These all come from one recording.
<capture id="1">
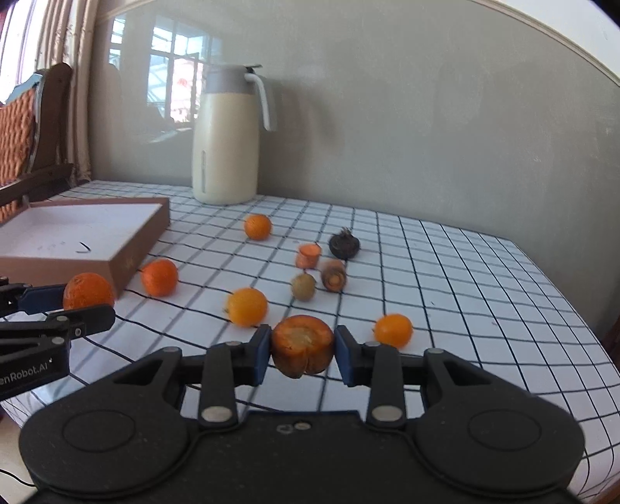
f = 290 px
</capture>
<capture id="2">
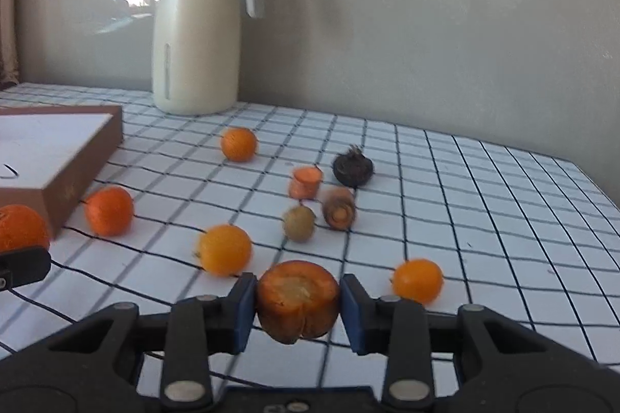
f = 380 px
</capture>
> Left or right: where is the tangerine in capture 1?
Left.
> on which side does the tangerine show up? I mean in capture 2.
Left.
